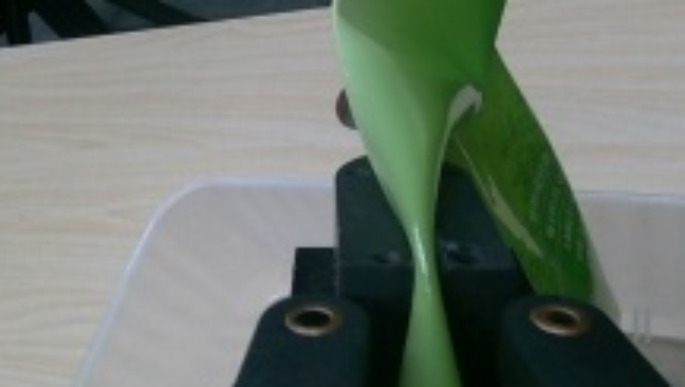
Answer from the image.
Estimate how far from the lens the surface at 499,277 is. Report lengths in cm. 8.0 cm
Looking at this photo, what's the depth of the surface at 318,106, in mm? 436 mm
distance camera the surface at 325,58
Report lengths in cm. 45.7 cm
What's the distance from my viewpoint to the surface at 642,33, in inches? 14.6 in
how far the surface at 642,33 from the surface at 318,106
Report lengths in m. 0.192 m
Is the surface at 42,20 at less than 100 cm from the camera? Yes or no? no
